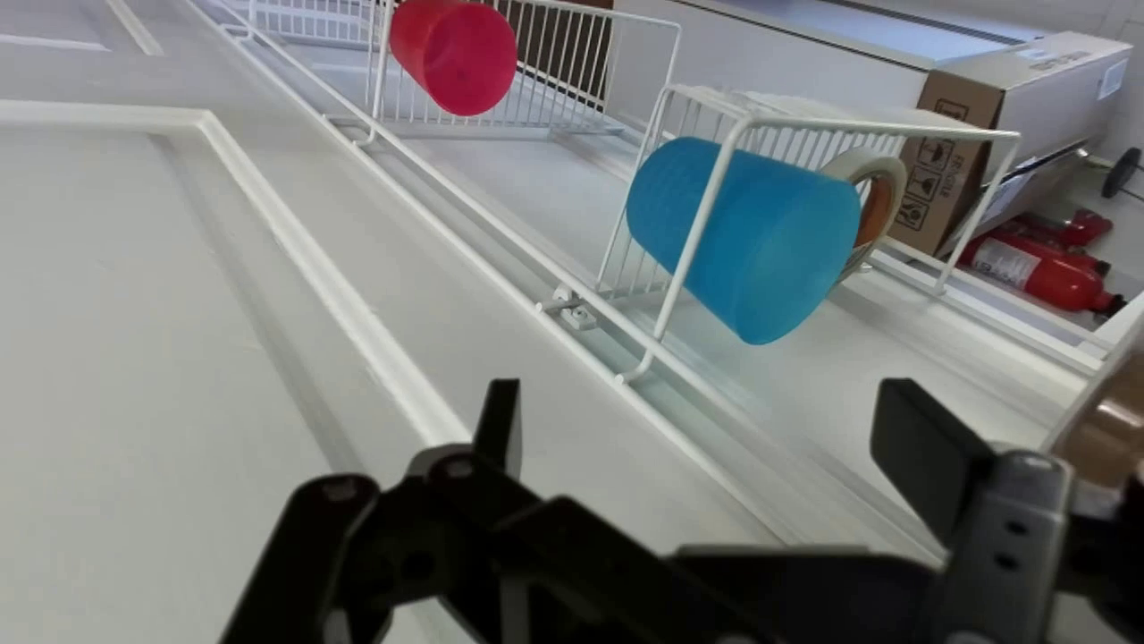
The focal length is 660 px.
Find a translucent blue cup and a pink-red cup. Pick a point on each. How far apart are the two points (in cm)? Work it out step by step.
Translucent blue cup: at (776, 242), depth ≈ 25.6 cm
Pink-red cup: at (450, 34), depth ≈ 46.0 cm
Gap across the image ≈ 23.9 cm
Depth gap = 46.0 - 25.6 = 20.4 cm
Distance = sqrt(gap across the image^2 + depth gap^2) = sqrt(23.9^2 + 20.4^2) = 31.4 cm
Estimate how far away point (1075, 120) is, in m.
1.110
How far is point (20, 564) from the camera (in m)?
0.174
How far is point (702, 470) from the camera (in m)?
0.247
